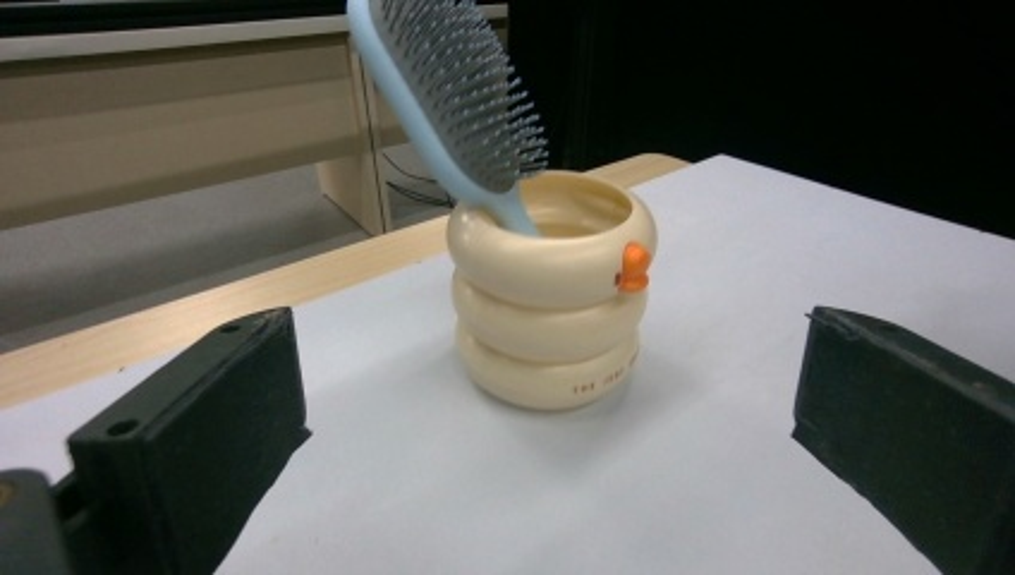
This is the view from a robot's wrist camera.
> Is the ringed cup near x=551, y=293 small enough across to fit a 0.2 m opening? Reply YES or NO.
YES
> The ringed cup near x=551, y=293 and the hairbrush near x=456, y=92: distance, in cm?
9.5 cm
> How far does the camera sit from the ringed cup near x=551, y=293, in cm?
22.7 cm
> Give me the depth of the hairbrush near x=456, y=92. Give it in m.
0.218 m
